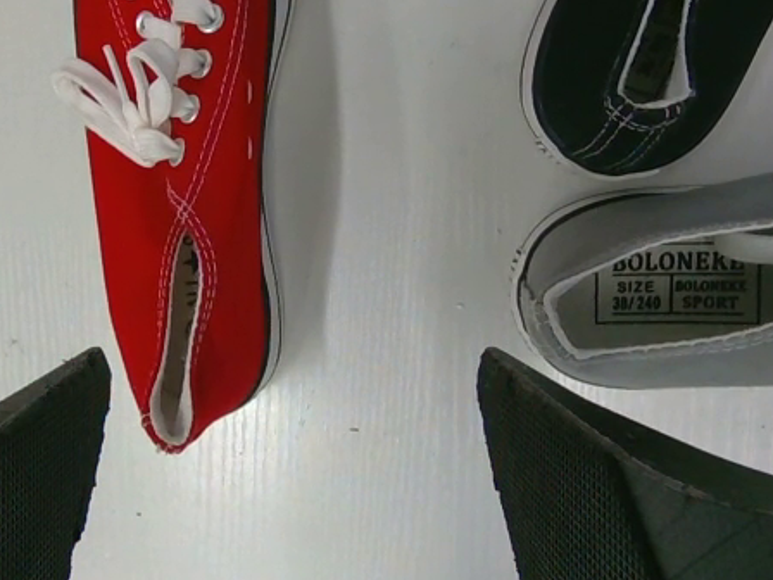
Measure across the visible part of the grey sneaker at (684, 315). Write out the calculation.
Physical span ≈ 5.8 cm
Endpoints: (682, 190), (686, 385)
Span in the image = √((686 − 682)² + (385 − 190)²) = 195 px
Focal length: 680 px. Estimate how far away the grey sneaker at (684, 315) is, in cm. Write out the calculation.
Depth = focal length × physical span ÷ span in the image = 680 × 5.8 ÷ 195 = 20.2 cm
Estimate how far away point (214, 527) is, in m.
0.29
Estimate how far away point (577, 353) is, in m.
0.18
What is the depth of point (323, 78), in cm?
26.4
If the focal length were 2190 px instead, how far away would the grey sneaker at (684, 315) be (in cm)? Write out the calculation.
Depth = focal length × physical span ÷ span in the image = 2190 × 5.8 ÷ 195 = 65.1 cm
